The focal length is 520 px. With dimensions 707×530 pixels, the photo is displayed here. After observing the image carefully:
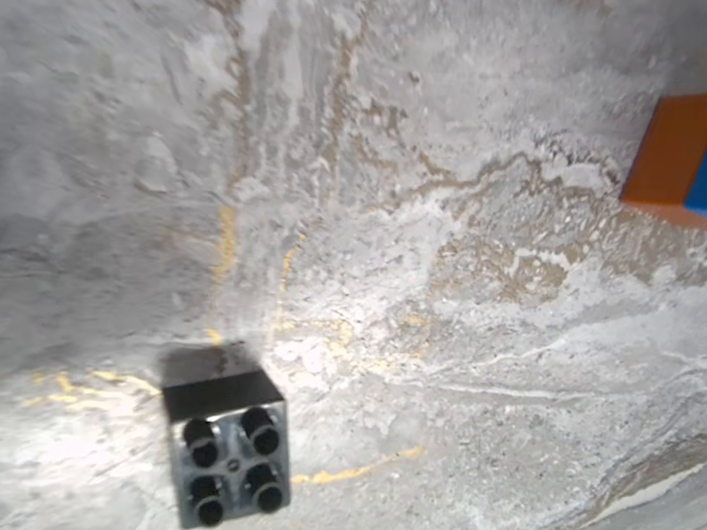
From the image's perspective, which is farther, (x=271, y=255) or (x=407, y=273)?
(x=407, y=273)

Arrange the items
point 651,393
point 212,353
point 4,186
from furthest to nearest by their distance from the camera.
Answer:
point 651,393, point 212,353, point 4,186

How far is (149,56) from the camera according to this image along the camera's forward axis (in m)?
0.121

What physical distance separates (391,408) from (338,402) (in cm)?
1.9

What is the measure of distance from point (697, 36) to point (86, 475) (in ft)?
0.723

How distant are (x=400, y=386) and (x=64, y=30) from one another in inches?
5.24

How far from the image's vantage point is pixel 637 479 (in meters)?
0.227

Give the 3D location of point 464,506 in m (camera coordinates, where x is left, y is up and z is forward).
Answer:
(-0.037, -0.081, 0.193)

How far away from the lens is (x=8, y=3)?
10.5cm

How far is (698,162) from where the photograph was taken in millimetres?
175

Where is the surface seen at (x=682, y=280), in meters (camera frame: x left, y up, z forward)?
(-0.109, -0.007, 0.213)

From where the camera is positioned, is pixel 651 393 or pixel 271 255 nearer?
pixel 271 255

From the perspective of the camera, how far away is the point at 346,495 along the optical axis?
170 millimetres

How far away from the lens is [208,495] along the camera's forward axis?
12.3 cm

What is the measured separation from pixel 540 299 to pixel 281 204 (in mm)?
94

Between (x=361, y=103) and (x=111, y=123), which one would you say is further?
(x=361, y=103)

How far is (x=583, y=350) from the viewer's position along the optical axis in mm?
201

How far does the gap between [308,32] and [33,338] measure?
4.04 inches

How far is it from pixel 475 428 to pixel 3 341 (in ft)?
0.497

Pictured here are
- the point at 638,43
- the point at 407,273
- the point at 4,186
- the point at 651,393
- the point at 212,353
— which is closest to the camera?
the point at 4,186

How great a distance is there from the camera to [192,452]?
0.395 ft

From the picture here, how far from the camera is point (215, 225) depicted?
0.443ft

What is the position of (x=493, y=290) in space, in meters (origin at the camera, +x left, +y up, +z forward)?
(-0.042, -0.008, 0.179)
